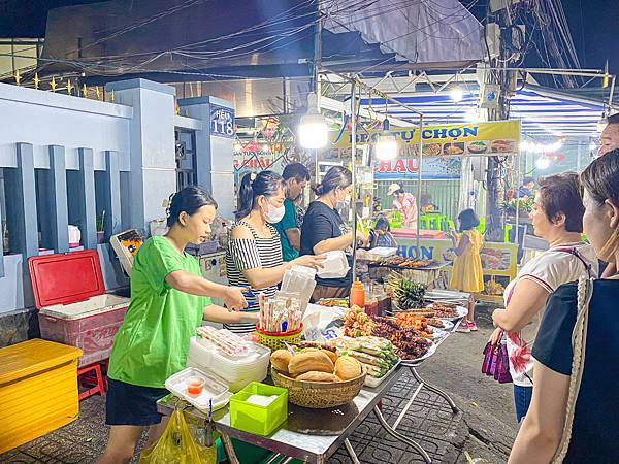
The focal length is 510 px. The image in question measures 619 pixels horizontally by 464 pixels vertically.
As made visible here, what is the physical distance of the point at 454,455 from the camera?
3.60m

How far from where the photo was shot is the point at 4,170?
4574mm

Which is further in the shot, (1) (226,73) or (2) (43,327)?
(1) (226,73)

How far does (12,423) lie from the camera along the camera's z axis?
374cm

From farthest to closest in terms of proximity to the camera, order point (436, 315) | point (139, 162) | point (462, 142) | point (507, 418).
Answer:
point (462, 142), point (139, 162), point (507, 418), point (436, 315)

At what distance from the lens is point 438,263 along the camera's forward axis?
5.86m

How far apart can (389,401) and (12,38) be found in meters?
9.84

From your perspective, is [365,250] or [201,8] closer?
[365,250]

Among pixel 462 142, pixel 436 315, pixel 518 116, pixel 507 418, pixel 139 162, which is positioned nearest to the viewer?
pixel 436 315

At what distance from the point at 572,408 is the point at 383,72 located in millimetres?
7680

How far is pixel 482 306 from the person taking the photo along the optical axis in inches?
310

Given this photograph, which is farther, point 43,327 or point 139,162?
point 139,162

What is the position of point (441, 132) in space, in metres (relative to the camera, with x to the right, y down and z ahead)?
(1.84, -1.39, 7.10)

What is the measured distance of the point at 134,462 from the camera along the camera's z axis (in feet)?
11.5

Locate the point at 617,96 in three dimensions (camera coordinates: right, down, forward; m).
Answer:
(6.99, -3.08, 11.50)

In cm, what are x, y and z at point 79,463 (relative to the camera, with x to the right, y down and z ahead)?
(-162, 163, 357)

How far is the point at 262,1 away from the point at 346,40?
1.36 meters

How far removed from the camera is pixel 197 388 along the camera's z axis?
2111mm

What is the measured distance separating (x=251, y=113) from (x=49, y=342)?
17.7 ft

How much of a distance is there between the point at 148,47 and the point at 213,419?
7.23 metres

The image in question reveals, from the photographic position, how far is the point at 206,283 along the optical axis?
2531mm

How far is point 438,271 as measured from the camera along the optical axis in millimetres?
7957

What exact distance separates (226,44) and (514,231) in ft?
22.9
